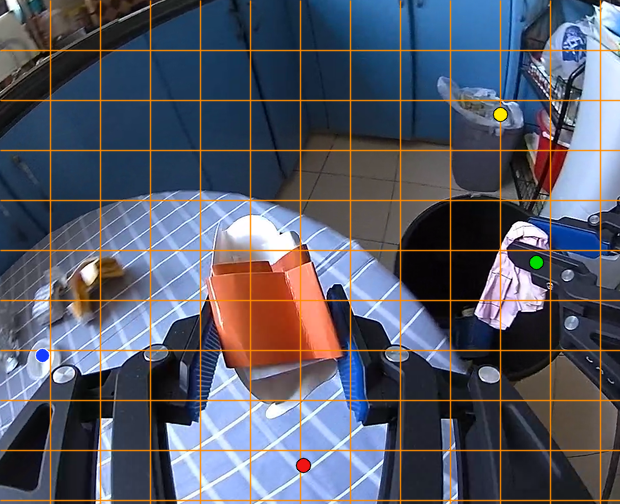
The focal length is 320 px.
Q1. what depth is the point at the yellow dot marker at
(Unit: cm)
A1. About 83.4 cm from the camera.

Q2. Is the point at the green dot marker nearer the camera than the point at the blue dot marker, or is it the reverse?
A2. The point at the green dot marker is in front.

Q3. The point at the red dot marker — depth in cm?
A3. Somewhere near 15.5 cm.

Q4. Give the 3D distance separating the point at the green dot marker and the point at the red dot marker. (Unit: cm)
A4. I get 17.0 cm.

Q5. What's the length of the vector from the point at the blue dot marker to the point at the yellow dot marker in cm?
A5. They're about 121.4 cm apart.

